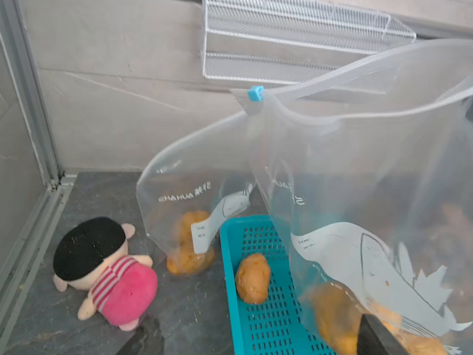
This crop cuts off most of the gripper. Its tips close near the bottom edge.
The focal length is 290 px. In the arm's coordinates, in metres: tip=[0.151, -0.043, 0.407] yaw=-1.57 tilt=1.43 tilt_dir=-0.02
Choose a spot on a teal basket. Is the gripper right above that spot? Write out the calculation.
Teal basket: at (274, 345)
Where the gripper would land: below the image
Offset right in the image ≈ 0.087 m
Offset up in the image ≈ 0.190 m
Image right, in the arm's axes = (cos(yaw), sin(yaw)) = (cos(-1.57), sin(-1.57)) = (0.001, -1.000)
Image up, in the arm's axes = (-sin(yaw), cos(yaw)) = (1.000, 0.001)
Move = offset right × image right + offset up × image up = 0.087 × (0.001, -1.000) + 0.190 × (1.000, 0.001) = (0.190, -0.087) m
Goal = tip + move = (0.151, -0.043) + (0.190, -0.087) = (0.341, -0.130) m
Distance to move = √(0.190² + (-0.087)²) = 0.209 m
Lined up (within 0.02 m)? 0.209 ≥ 0.02, so no
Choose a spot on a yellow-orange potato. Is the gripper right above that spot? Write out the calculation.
Yellow-orange potato: at (254, 269)
Where the gripper would land: below the image
Offset right in the image ≈ 0.042 m
Offset up in the image ≈ 0.281 m
Image right, in the arm's axes = (cos(yaw), sin(yaw)) = (cos(-1.57), sin(-1.57)) = (0.001, -1.000)
Image up, in the arm's axes = (-sin(yaw), cos(yaw)) = (1.000, 0.001)
Move = offset right × image right + offset up × image up = 0.042 × (0.001, -1.000) + 0.281 × (1.000, 0.001) = (0.281, -0.042) m
Goal = tip + move = (0.151, -0.043) + (0.281, -0.042) = (0.432, -0.085) m
Distance to move = √(0.281² + (-0.042)²) = 0.284 m
Lined up (within 0.02 m)? 0.284 ≥ 0.02, so no
